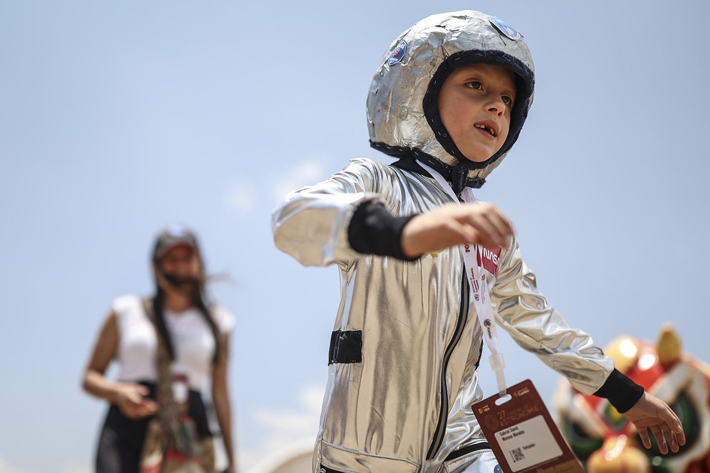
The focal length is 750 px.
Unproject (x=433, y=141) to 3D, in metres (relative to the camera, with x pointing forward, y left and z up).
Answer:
(2.10, -0.22, 0.27)

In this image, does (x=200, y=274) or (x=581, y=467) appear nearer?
(x=581, y=467)

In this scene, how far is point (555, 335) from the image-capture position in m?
2.29

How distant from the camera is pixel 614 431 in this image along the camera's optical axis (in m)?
6.60

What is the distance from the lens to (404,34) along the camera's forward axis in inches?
87.2

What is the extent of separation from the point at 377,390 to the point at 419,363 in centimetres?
12

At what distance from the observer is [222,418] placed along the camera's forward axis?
3236mm

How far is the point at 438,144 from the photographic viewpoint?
2096mm

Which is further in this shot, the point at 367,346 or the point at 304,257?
the point at 367,346

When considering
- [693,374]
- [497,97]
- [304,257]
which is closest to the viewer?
[304,257]

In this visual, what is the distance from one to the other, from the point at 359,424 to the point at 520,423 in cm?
38

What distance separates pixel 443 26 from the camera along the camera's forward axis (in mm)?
2113

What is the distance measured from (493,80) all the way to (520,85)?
6.5 inches

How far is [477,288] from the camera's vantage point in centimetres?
191

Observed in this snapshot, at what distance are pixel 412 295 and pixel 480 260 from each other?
0.95 ft

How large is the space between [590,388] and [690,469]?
15.1 feet

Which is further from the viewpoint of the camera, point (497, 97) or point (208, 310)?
point (208, 310)

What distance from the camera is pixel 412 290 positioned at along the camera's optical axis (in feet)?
6.07

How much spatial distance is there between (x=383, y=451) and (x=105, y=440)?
1.54 meters

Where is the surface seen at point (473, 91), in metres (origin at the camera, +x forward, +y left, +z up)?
(2.08, -0.33, 0.40)

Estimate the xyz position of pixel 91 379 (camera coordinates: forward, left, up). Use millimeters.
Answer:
(3031, 1066, -578)

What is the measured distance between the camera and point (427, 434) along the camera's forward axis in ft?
5.97

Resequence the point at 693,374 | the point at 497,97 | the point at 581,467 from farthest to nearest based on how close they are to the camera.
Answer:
the point at 693,374 > the point at 497,97 > the point at 581,467
